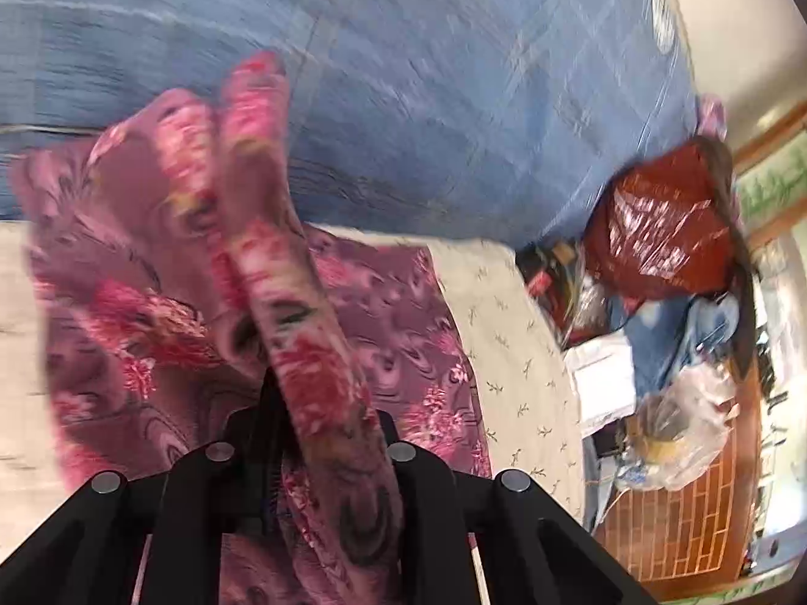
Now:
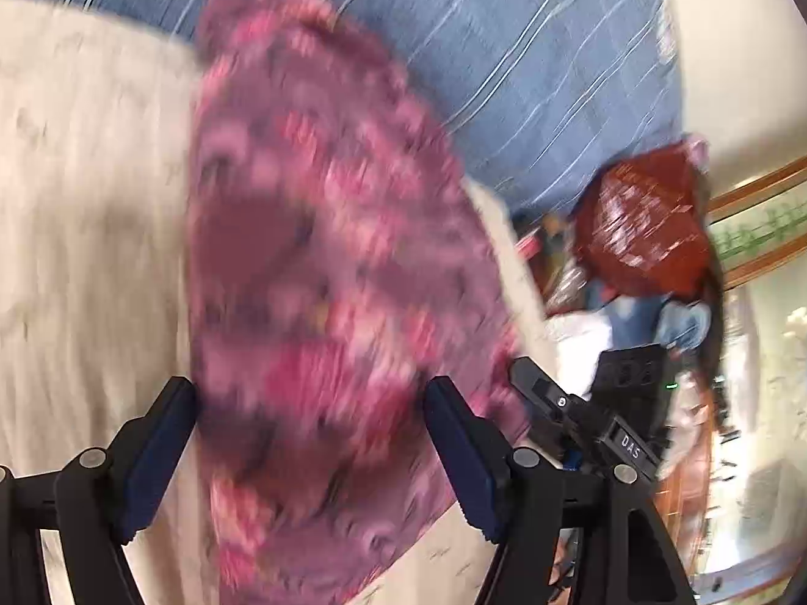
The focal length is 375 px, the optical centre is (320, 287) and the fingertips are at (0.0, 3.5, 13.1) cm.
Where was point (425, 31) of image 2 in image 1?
[381, 142]
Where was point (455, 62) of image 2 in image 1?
[423, 159]
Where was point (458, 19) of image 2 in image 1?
[417, 118]
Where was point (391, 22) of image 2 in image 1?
[340, 146]
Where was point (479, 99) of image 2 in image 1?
[459, 181]
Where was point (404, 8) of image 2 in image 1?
[351, 126]
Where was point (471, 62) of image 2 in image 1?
[442, 153]
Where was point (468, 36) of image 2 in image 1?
[433, 130]
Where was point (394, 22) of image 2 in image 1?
[343, 145]
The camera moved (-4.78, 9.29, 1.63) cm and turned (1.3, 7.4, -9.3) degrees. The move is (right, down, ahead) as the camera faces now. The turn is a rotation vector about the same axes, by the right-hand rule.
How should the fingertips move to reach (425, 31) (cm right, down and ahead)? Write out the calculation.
In image 1: (381, 142)
Lens distortion: too large to triangulate
Depth by eye ≈ 19.9 cm
Right of the camera ≈ 7.0 cm
Down from the camera ≈ -17.0 cm
From the fingertips = (right, down, depth) − fingertips = (7.0, -17.0, 19.9) − (0.0, 3.5, 13.1) = (7.0, -20.5, 6.8) cm
Between the fingers? no
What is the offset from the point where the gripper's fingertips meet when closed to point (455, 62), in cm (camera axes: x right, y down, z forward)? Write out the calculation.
In image 1: (423, 159)
Lens distortion: too large to triangulate
Depth by eye ≈ 22.2 cm
Right of the camera ≈ 9.8 cm
Down from the camera ≈ -16.2 cm
From the fingertips = (right, down, depth) − fingertips = (9.8, -16.2, 22.2) − (0.0, 3.5, 13.1) = (9.8, -19.7, 9.1) cm
Between the fingers? no
